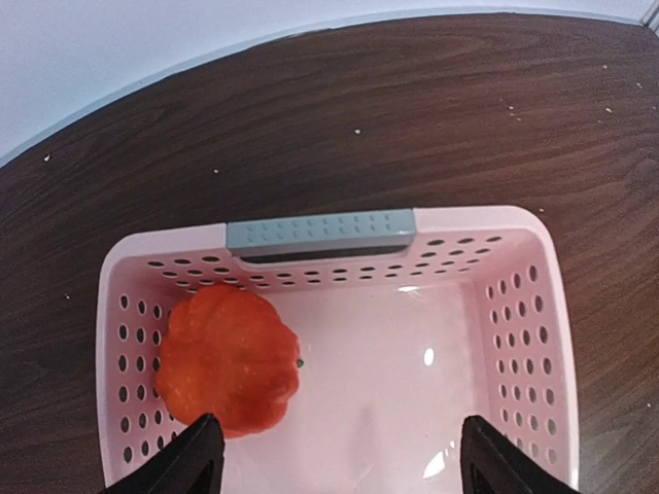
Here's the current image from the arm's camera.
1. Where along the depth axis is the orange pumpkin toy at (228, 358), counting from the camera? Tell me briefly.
14.3 cm.
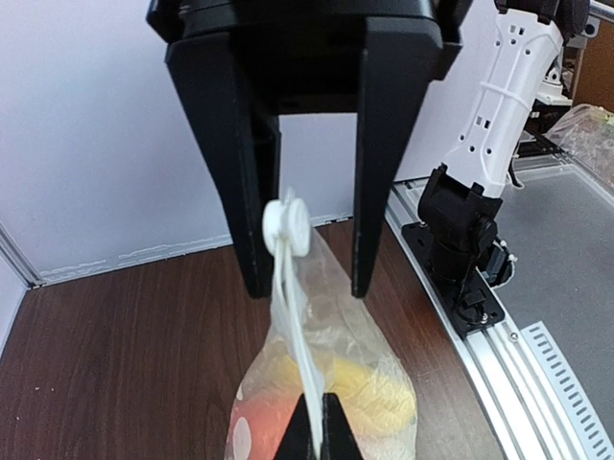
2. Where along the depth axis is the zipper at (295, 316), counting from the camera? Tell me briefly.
9.1 cm.
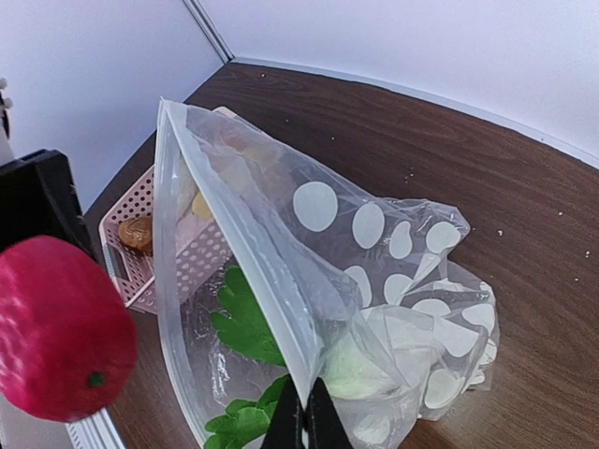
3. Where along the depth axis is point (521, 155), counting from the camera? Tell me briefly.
34.5 cm.
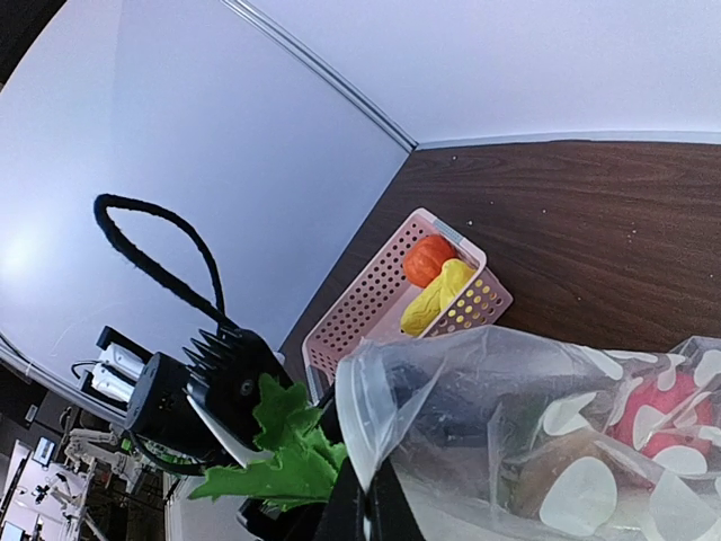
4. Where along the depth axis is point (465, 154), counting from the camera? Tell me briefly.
71.7 cm.
